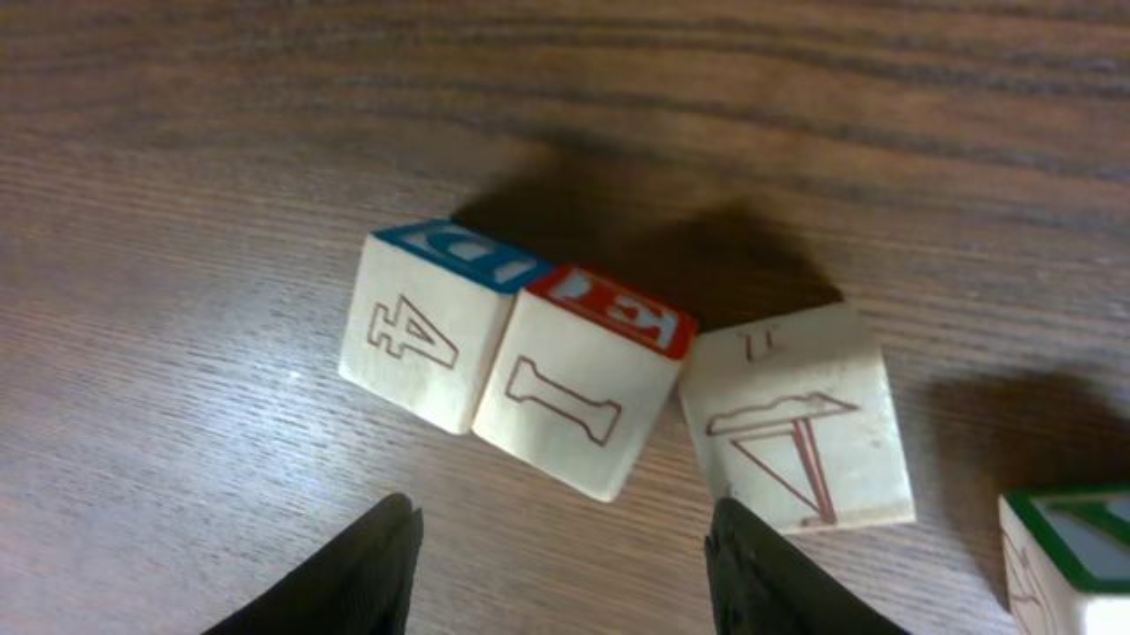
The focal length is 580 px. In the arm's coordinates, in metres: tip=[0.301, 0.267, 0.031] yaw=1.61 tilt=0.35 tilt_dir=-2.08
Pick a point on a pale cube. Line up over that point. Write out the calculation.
Pale cube: at (804, 424)
Going straight down, the gripper lands at: (575, 495)
Offset right in the image: about 0.037 m
Offset up in the image: about 0.019 m
Image right, in the arm's axes = (cos(yaw), sin(yaw)) = (cos(1.61), sin(1.61)) = (-0.039, 0.999)
Image up, in the arm's axes = (-sin(yaw), cos(yaw)) = (-0.999, -0.039)
Move = offset right * image right + offset up * image up = 0.037 * (-0.039, 0.999) + 0.019 * (-0.999, -0.039) = (-0.020, 0.036) m
Goal = tip + move = (0.301, 0.267) + (-0.020, 0.036) = (0.281, 0.303) m
Length of the move = sqrt((-0.020)^2 + 0.036^2) = 0.041 m
Lined up to begin with (within 0.02 m)? 0.041 >= 0.02, so no
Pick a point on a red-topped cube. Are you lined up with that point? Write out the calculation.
Red-topped cube: at (580, 381)
Going straight down, the gripper lands at: (575, 495)
Offset right in the image: about 0.001 m
Offset up in the image: about 0.022 m
Image right, in the arm's axes = (cos(yaw), sin(yaw)) = (cos(1.61), sin(1.61)) = (-0.039, 0.999)
Image up, in the arm's axes = (-sin(yaw), cos(yaw)) = (-0.999, -0.039)
Move = offset right * image right + offset up * image up = 0.001 * (-0.039, 0.999) + 0.022 * (-0.999, -0.039) = (-0.022, 0.000) m
Goal = tip + move = (0.301, 0.267) + (-0.022, 0.000) = (0.279, 0.267) m
Length of the move = sqrt((-0.022)^2 + 0.000^2) = 0.022 m
Lined up (within 0.02 m)? 0.022 >= 0.02, so no
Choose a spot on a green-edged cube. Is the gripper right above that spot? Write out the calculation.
Green-edged cube: at (1069, 556)
Going straight down, the gripper lands at: (575, 495)
Offset right in the image: about 0.079 m
Offset up in the image: about -0.002 m
Image right, in the arm's axes = (cos(yaw), sin(yaw)) = (cos(1.61), sin(1.61)) = (-0.039, 0.999)
Image up, in the arm's axes = (-sin(yaw), cos(yaw)) = (-0.999, -0.039)
Move = offset right * image right + offset up * image up = 0.079 * (-0.039, 0.999) + (-0.002) * (-0.999, -0.039) = (-0.001, 0.079) m
Goal = tip + move = (0.301, 0.267) + (-0.001, 0.079) = (0.300, 0.346) m
Length of the move = sqrt((-0.001)^2 + 0.079^2) = 0.079 m
Lined up (within 0.02 m)? 0.079 >= 0.02, so no
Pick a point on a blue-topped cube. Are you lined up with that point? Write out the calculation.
Blue-topped cube: at (433, 327)
Going straight down, the gripper lands at: (575, 495)
Offset right in the image: about -0.027 m
Offset up in the image: about 0.029 m
Image right, in the arm's axes = (cos(yaw), sin(yaw)) = (cos(1.61), sin(1.61)) = (-0.039, 0.999)
Image up, in the arm's axes = (-sin(yaw), cos(yaw)) = (-0.999, -0.039)
Move = offset right * image right + offset up * image up = -0.027 * (-0.039, 0.999) + 0.029 * (-0.999, -0.039) = (-0.028, -0.028) m
Goal = tip + move = (0.301, 0.267) + (-0.028, -0.028) = (0.273, 0.239) m
Length of the move = sqrt((-0.028)^2 + (-0.028)^2) = 0.040 m
Lined up (within 0.02 m)? 0.040 >= 0.02, so no
